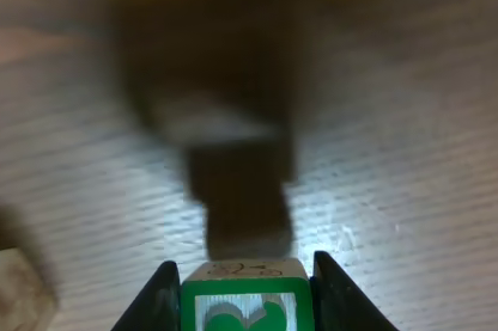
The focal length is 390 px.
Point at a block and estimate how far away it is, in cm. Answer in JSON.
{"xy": [247, 299], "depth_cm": 7.9}
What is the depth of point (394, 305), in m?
0.131
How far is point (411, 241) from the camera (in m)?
0.121
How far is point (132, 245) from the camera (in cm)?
12.2
